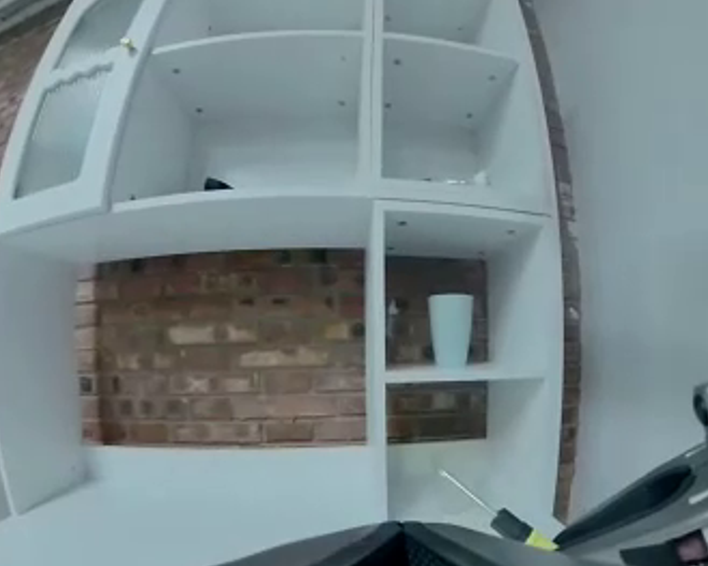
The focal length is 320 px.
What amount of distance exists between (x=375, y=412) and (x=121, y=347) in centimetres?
69.2

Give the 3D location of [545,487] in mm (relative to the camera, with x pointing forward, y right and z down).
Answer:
(394, 307, 318)

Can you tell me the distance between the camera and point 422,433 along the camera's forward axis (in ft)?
2.326

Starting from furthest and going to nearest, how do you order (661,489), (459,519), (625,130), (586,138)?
(586,138) → (625,130) → (459,519) → (661,489)

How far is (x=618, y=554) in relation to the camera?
8.1 cm

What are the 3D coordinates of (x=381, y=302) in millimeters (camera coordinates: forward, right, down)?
(447, 38, 26)

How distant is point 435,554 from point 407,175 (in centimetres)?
76.8

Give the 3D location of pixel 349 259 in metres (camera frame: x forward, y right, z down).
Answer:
(0.789, -0.011, -0.056)

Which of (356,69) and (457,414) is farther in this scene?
(457,414)

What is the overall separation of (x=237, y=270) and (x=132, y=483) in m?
0.550

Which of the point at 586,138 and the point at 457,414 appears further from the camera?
the point at 586,138

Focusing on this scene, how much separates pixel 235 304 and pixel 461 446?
0.610m

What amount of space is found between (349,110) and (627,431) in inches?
39.18

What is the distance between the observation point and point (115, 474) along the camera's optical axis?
59.4cm

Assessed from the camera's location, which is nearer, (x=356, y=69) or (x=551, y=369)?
(x=551, y=369)

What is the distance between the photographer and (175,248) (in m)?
0.684

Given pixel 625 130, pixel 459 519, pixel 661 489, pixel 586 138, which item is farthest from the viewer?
pixel 586 138

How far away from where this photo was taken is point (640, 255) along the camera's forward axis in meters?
0.600

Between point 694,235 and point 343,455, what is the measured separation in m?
0.865

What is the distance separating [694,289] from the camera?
450mm

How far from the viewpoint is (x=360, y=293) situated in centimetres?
77.3

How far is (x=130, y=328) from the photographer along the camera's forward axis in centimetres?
74.9

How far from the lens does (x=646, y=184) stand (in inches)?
23.19
